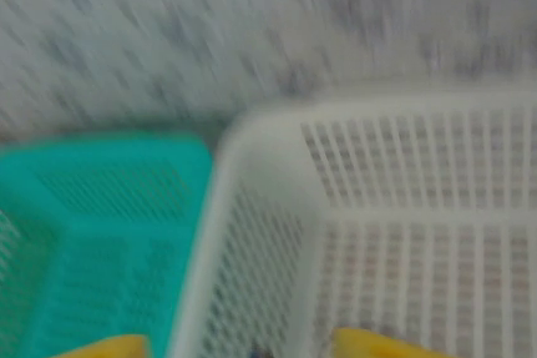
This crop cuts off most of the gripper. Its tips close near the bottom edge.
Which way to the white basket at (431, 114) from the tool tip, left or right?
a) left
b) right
b
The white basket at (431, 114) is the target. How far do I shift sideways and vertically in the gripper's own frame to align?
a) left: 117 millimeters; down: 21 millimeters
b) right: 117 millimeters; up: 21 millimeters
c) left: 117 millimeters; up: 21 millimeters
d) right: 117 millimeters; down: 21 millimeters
d
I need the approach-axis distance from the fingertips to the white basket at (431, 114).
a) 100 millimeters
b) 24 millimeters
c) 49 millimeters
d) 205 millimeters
d
